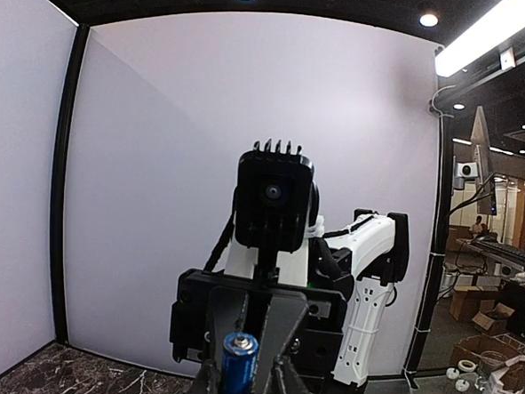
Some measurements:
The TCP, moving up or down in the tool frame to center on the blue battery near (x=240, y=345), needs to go 1.6 cm up.
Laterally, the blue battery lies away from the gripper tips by 0.2 cm left.
